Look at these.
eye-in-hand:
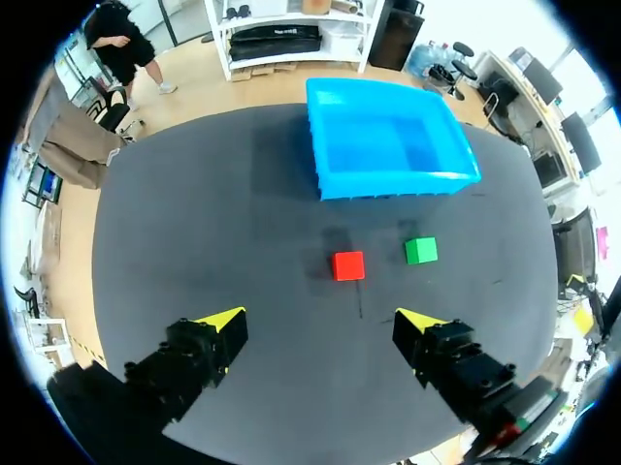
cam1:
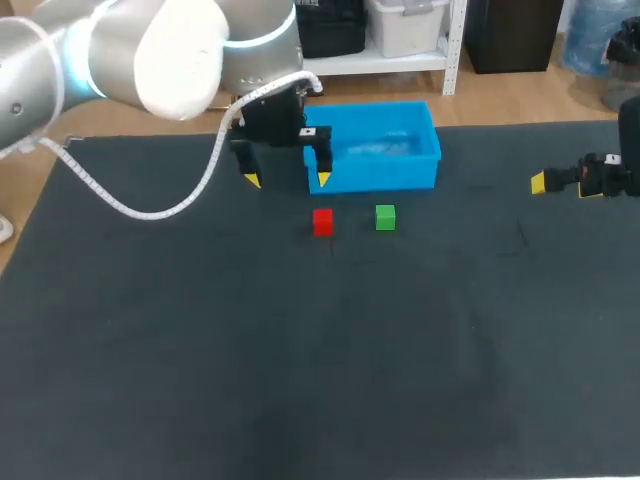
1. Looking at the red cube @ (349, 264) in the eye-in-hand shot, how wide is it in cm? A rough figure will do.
3 cm.
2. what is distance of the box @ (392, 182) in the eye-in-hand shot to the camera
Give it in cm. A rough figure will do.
21 cm.
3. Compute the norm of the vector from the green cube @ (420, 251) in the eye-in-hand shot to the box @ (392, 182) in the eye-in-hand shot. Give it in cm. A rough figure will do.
9 cm.
